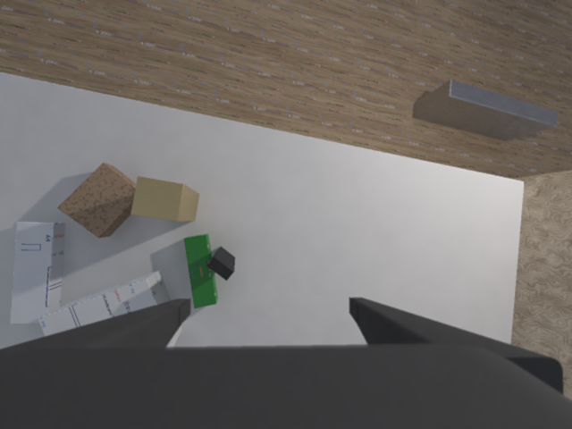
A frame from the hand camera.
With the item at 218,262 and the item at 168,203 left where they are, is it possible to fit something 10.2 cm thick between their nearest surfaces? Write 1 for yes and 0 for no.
0
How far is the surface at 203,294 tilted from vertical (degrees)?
90
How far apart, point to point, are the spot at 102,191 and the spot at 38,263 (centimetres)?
12.5
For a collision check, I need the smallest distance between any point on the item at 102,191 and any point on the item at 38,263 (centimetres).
2.1
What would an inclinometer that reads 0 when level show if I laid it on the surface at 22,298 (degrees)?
0
